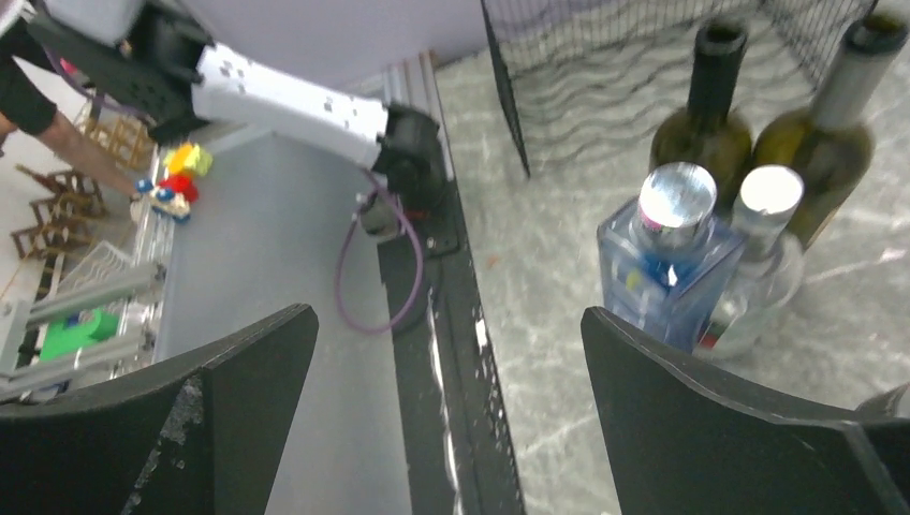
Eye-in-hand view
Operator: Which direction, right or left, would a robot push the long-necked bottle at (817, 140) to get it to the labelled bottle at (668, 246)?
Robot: Left
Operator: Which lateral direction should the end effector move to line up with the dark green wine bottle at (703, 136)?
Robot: Right
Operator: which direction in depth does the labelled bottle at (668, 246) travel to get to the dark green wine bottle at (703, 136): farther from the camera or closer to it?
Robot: Farther
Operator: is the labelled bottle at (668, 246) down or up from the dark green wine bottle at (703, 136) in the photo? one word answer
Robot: Down
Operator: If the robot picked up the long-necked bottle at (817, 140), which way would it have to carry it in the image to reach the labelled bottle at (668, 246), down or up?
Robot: Down
